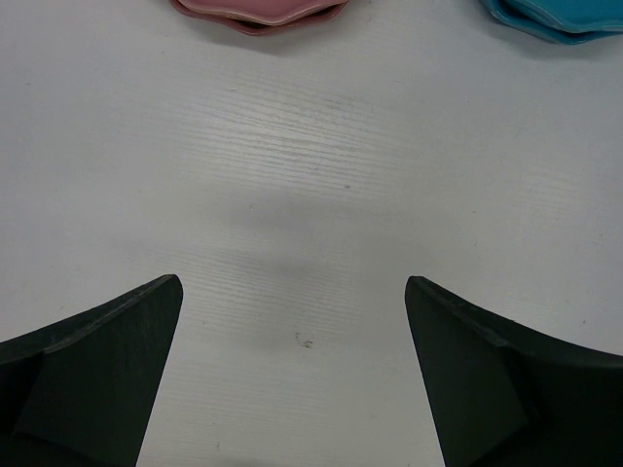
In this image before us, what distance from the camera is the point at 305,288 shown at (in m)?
0.301

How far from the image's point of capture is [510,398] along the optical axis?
0.075 m

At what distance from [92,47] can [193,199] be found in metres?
0.129

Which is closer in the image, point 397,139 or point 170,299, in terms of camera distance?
point 170,299

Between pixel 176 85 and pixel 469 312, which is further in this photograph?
pixel 176 85

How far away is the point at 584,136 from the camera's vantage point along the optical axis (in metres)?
0.292

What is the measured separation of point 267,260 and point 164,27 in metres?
0.184

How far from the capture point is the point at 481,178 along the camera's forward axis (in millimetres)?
294

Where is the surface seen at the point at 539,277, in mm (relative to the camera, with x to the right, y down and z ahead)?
(189, 31, 307)

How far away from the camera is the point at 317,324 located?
12.02 inches

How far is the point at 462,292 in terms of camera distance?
0.306m

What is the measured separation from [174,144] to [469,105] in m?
0.223

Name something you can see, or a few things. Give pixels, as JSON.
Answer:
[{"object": "pink plate", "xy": [258, 12]}]

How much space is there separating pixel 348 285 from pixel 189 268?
12.5 centimetres

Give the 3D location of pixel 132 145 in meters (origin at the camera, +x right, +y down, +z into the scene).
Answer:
(-0.130, -0.070, 0.280)

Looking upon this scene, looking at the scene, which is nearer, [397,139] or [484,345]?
[484,345]

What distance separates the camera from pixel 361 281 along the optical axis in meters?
0.302

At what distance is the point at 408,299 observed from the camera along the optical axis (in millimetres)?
148
